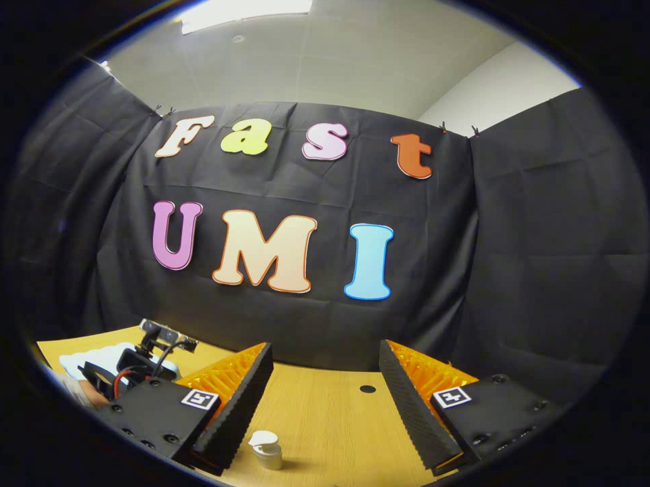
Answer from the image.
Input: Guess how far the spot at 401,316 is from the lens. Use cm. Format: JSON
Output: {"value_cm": 76.5}
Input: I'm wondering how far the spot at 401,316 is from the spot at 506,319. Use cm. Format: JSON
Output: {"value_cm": 44.0}
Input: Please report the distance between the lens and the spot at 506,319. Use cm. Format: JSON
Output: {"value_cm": 54.2}
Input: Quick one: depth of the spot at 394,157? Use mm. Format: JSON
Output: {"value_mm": 908}
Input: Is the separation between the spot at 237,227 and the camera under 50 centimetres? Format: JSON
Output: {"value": false}
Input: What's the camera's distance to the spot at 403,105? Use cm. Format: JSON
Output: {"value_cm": 216.2}
